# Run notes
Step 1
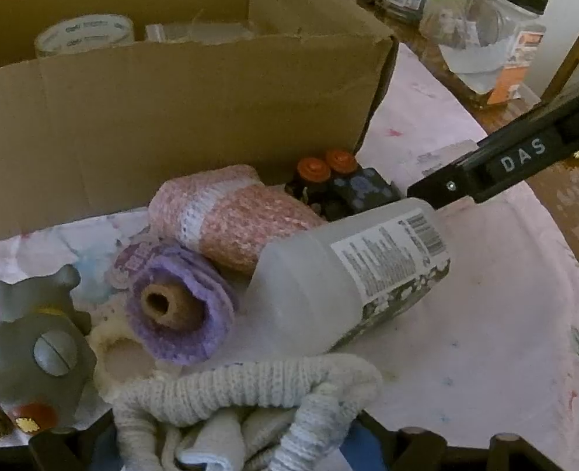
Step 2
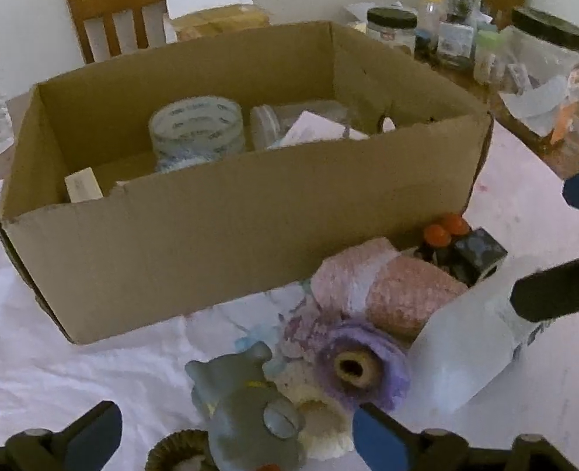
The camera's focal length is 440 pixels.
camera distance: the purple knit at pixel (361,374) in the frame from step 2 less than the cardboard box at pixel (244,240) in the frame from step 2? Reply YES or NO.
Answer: YES
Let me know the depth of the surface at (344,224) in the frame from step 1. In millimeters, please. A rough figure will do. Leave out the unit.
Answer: 174
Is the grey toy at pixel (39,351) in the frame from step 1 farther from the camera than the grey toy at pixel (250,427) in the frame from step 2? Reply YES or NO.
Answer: NO
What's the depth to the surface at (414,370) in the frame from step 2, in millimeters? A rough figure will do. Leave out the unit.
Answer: 220
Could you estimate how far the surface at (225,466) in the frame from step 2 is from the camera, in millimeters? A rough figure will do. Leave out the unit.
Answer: 149
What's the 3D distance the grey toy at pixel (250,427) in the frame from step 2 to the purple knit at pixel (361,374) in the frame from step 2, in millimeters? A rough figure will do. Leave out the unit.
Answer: 60
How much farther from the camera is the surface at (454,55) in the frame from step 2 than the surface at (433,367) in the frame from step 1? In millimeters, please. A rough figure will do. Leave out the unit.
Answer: 364
